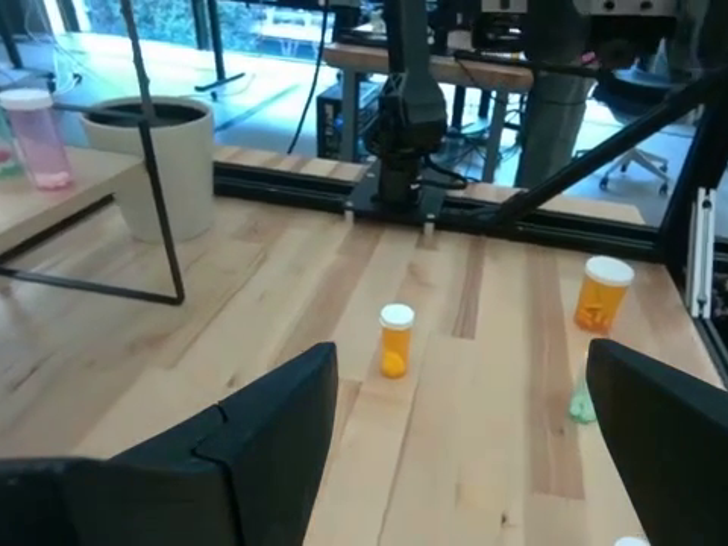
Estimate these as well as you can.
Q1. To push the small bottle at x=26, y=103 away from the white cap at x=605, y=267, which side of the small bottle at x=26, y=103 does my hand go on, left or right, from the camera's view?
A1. right

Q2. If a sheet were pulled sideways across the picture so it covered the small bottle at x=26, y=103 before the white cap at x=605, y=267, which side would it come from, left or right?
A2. left

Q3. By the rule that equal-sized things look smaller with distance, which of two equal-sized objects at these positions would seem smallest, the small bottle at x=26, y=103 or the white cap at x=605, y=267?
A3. the white cap

